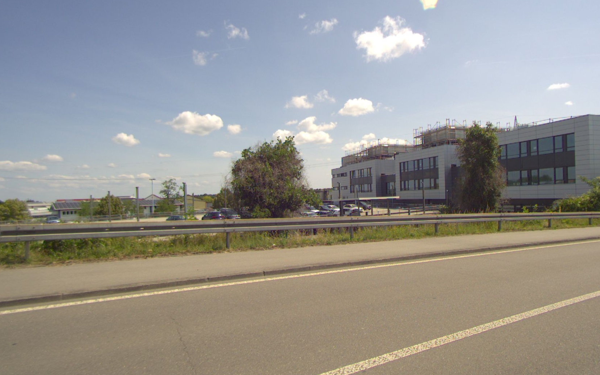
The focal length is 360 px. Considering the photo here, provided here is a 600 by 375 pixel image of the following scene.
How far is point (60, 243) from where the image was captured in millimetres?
7936

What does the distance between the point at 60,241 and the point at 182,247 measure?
2.51 m

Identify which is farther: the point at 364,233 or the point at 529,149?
the point at 529,149

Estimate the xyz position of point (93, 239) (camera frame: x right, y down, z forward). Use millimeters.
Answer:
(-4642, 1133, 8269)

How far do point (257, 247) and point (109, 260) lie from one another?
3315 millimetres

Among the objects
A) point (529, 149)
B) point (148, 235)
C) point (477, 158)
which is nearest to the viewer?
point (148, 235)

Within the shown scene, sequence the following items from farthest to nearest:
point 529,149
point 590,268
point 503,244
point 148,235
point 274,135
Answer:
point 529,149, point 274,135, point 503,244, point 148,235, point 590,268

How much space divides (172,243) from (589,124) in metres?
56.2

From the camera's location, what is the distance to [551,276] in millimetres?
6292

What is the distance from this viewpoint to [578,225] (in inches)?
635

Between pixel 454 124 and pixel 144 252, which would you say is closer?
pixel 144 252

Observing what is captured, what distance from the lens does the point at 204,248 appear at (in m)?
8.70

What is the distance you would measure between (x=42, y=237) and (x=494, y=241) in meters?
11.5

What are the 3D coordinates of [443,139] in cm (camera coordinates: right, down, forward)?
(3176, -1027, 7765)

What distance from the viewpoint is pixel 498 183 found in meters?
19.0

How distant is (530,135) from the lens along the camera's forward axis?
52.8 m

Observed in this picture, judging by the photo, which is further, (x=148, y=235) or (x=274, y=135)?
(x=274, y=135)

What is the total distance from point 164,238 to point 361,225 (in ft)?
23.4

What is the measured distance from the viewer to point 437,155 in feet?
238

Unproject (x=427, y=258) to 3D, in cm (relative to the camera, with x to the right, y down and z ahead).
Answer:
(302, 161, 827)

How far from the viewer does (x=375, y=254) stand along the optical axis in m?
8.23

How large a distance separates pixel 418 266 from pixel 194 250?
512 cm

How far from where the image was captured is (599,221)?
18.5 meters
